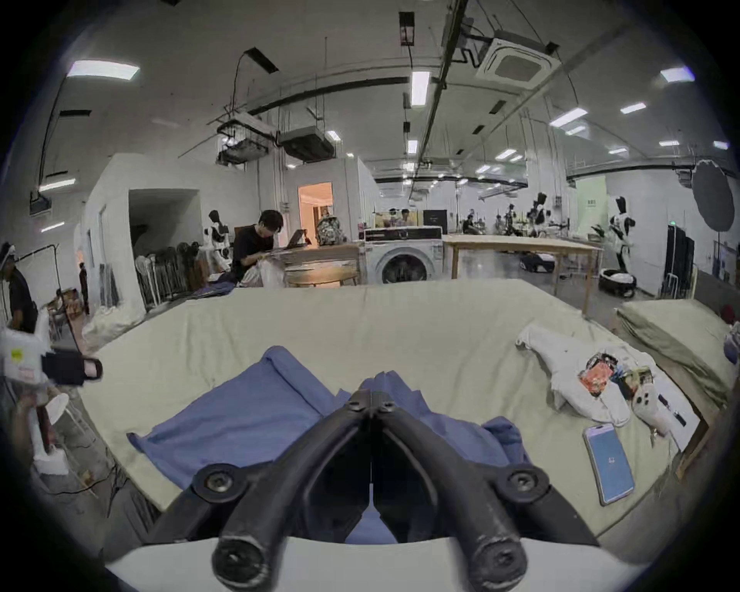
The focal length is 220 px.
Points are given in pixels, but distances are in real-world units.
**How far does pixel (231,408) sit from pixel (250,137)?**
21.7 ft

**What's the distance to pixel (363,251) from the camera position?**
5.5 ft

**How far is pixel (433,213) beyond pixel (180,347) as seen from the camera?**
23.0 ft

